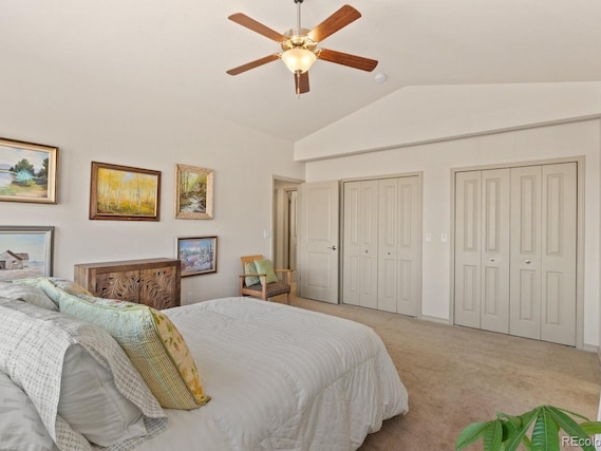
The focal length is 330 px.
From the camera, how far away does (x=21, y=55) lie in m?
2.71

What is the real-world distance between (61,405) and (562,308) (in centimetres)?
446

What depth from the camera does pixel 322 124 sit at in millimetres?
5093

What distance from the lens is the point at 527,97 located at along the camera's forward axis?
363cm

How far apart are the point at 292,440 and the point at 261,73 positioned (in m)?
3.29

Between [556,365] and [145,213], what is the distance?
4.33 m

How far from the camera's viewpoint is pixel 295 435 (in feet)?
4.37

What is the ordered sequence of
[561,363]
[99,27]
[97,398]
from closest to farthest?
[97,398] → [99,27] → [561,363]

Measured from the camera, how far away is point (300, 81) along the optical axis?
2.54m

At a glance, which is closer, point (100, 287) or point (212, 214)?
point (100, 287)

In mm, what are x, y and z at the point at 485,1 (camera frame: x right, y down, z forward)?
(1273, -1547, 2314)

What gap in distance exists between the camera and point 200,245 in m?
4.17

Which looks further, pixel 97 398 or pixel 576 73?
pixel 576 73

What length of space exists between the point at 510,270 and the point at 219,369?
376 centimetres

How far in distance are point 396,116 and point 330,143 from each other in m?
1.09

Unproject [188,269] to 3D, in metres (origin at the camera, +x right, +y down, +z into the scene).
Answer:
(-1.38, 0.54, 4.02)

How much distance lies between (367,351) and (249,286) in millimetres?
2809

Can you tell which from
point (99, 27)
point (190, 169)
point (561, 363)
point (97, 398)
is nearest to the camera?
point (97, 398)

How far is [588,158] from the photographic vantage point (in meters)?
3.52

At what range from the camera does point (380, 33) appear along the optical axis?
286cm

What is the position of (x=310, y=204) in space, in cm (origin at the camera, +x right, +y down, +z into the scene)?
(16, -36, 568)

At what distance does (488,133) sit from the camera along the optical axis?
3.99m
